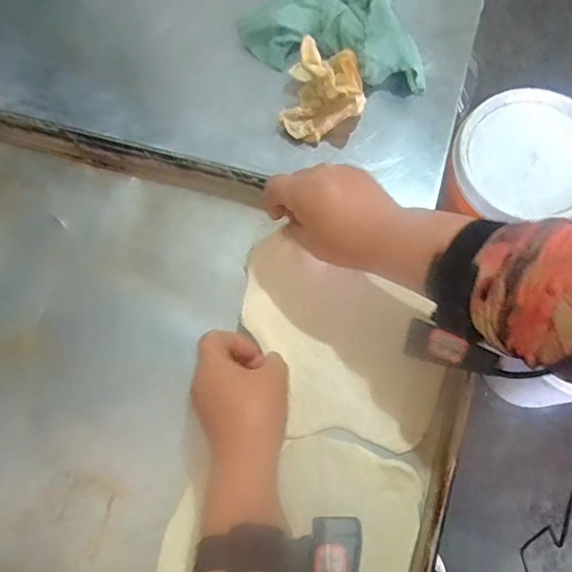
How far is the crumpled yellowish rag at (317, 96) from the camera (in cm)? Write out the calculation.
Endpoints: (308, 34), (308, 144)
Real span ≈ 11.2 cm
Apparent span = 144 − 34 = 110 px
Focal length ≈ 500 px
Depth = focal length × real span ÷ apparent span = 500 × 11.2 ÷ 110 = 50.9 cm
